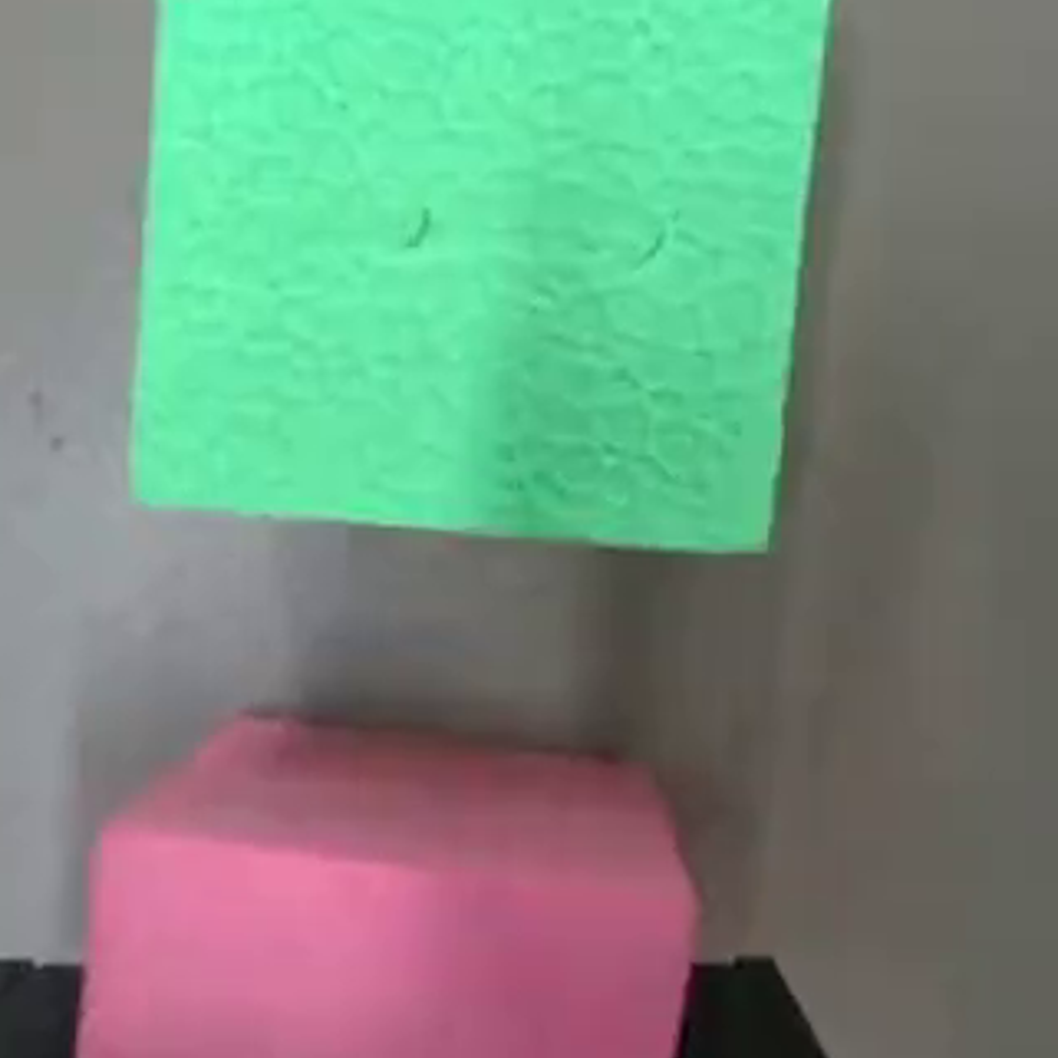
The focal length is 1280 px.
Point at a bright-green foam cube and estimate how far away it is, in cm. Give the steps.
Pixel: (482, 209)
Opposite edges: (150, 166), (804, 221)
Size in the image = √((804 − 150)² + (221 − 166)²) = 656 px
Physical size ≈ 5.9 cm
Distance = focal length × physical size / size in the image = 1280 × 5.9 / 656 = 11.5 cm
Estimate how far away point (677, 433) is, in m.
0.117
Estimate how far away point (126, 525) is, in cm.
18.0
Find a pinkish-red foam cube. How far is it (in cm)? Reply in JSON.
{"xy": [387, 1013], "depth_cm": 12.2}
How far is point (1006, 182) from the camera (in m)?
0.171
